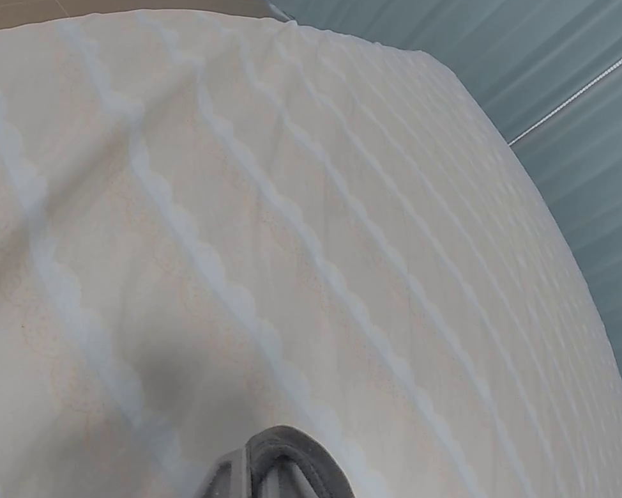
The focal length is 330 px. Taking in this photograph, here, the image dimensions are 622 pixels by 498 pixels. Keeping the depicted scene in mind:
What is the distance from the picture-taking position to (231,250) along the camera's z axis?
0.193 metres

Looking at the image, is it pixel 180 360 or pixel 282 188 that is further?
pixel 282 188

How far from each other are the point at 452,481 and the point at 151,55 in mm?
403

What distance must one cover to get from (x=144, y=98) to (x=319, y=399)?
227 mm

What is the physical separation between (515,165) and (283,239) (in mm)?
866

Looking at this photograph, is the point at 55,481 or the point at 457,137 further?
the point at 457,137

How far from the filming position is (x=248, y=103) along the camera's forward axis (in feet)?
0.886

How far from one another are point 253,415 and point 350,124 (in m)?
0.308

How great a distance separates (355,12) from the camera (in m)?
1.325

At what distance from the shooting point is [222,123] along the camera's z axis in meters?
0.240

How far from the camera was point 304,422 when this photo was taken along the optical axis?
0.545ft

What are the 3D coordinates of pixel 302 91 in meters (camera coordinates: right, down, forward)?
(-0.005, -0.163, 0.332)

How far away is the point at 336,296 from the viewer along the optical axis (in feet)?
0.736

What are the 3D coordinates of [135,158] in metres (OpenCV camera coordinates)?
(-0.103, -0.057, 0.179)

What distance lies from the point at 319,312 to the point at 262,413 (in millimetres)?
75

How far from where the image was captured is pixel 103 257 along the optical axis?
5.66 inches

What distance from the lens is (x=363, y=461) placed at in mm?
176

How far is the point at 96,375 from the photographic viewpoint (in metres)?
0.118

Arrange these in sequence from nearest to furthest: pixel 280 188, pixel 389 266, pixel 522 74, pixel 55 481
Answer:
pixel 55 481
pixel 280 188
pixel 389 266
pixel 522 74

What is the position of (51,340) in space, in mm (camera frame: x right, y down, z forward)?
(-112, 38, 112)

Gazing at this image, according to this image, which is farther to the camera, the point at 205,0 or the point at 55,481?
the point at 205,0

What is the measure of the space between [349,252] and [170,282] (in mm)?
138

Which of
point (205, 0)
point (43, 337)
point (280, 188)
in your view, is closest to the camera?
point (43, 337)
